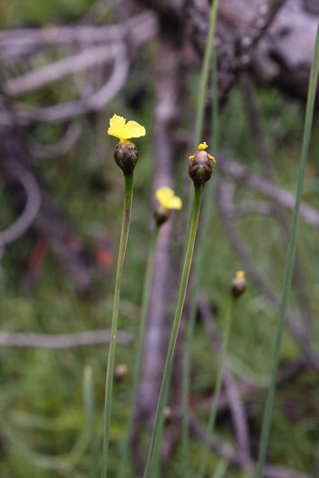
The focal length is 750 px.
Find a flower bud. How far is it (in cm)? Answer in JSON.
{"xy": [200, 166], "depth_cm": 31.7}
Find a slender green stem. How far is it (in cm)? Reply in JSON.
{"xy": [196, 291], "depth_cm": 41.0}
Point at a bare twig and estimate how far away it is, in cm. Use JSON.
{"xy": [61, 69], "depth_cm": 76.1}
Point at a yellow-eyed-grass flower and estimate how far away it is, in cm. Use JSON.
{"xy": [124, 145], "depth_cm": 32.4}
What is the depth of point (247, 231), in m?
0.82
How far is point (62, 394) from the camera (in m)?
0.68
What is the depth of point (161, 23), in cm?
64.4
